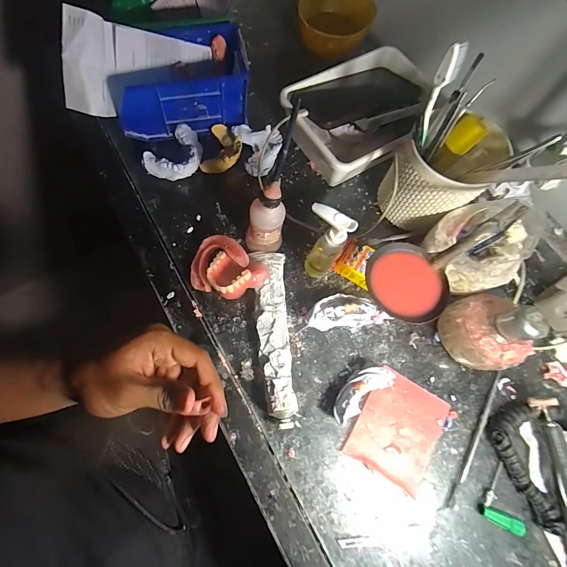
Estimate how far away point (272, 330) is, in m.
0.346
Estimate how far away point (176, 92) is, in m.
0.406
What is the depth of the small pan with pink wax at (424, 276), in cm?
27.9
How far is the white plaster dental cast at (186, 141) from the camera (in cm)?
44.4
